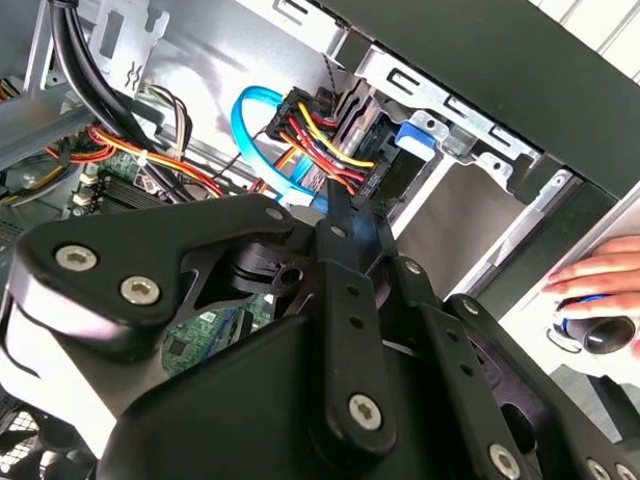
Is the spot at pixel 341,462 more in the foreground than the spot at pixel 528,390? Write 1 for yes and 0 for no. 1
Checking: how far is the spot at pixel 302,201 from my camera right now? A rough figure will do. The spot at pixel 302,201 lies at roughly 18 centimetres from the camera.
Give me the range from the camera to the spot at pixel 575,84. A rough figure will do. From the lens, the spot at pixel 575,84 is about 15 centimetres away.
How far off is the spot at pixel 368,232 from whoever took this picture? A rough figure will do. From the look of it, the spot at pixel 368,232 is 14 centimetres from the camera.
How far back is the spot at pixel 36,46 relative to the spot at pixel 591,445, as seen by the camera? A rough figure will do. The offset in depth of the spot at pixel 36,46 relative to the spot at pixel 591,445 is 11 centimetres.
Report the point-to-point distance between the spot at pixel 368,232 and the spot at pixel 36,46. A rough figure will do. The 3D distance between the spot at pixel 368,232 and the spot at pixel 36,46 comes to 18 centimetres.
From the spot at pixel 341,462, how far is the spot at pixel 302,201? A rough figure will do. As the crow flies, the spot at pixel 341,462 to the spot at pixel 302,201 is 13 centimetres.
